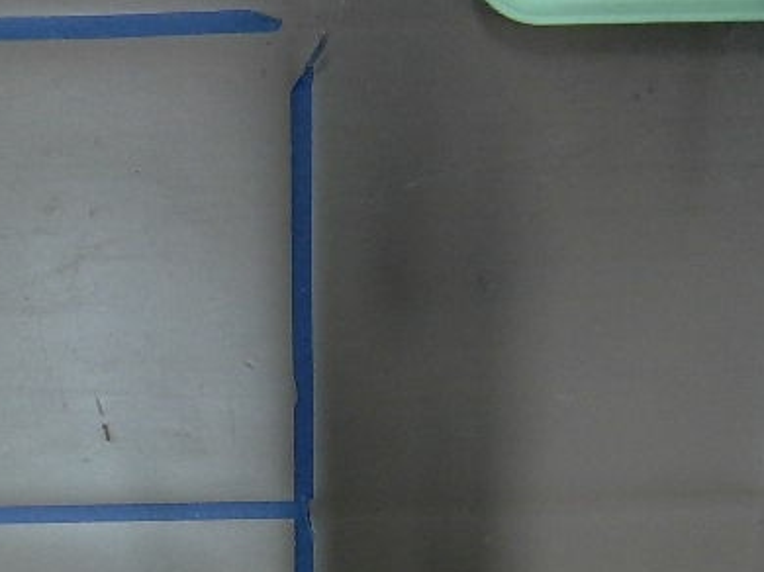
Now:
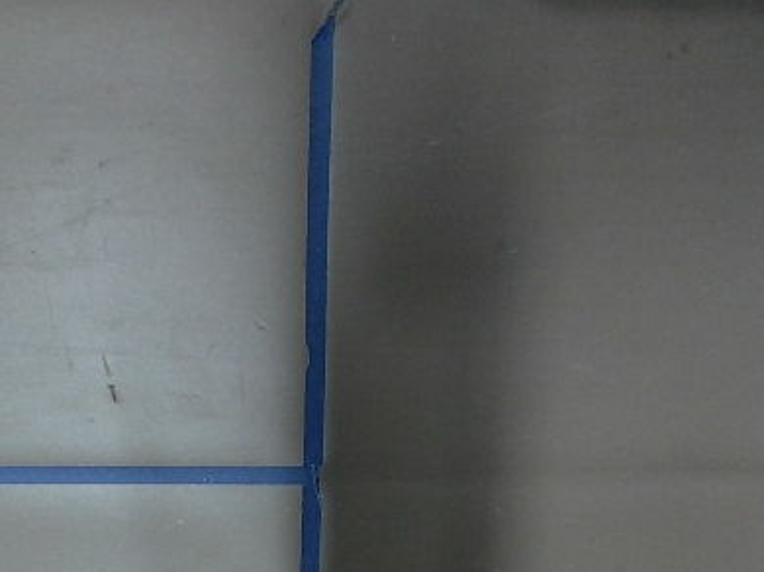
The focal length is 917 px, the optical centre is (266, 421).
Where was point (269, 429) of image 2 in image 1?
[260, 465]
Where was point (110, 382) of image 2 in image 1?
[104, 422]
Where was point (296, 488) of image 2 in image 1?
[288, 522]
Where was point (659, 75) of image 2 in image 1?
[627, 115]
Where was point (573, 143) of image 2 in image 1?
[546, 182]
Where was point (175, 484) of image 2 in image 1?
[169, 521]
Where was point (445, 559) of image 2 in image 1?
out of view
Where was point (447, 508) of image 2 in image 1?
[437, 538]
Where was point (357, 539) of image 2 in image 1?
[349, 571]
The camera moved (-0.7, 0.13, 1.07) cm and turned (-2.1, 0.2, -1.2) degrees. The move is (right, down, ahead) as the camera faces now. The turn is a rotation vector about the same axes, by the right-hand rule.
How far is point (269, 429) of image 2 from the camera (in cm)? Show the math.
In image 1: (260, 465)
Lens distortion: small
With the camera's turn undone = (260, 465) rotated by (2.1, -0.2, 1.2) degrees = (256, 431)
Shift in x = 256 − 269 = -13 px
Pixels from centre = 256 − 266 = -10 px
Depth = (focal length × move right − pixels from centre × move ahead) / shift = (917 × (-0.7) − (-10) × 1.07) / (-13) = (-641.9 − (-10.7)) / (-13) = -631.2 / (-13) = 48.6 cm
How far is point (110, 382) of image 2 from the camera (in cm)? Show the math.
In image 1: (104, 422)
Lens distortion: small
With the camera's turn undone = (104, 422) rotated by (2.1, -0.2, 1.2) degrees = (101, 385)
Shift in x = 101 − 110 = -9 px, too small to triangulate
Estimated depth ≈ 46.9 cm
